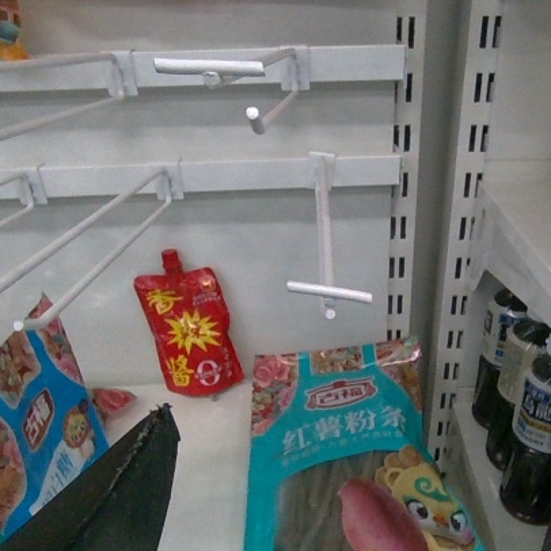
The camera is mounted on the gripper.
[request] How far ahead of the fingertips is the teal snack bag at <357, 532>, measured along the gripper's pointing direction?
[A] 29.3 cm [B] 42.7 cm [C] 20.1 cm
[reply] C
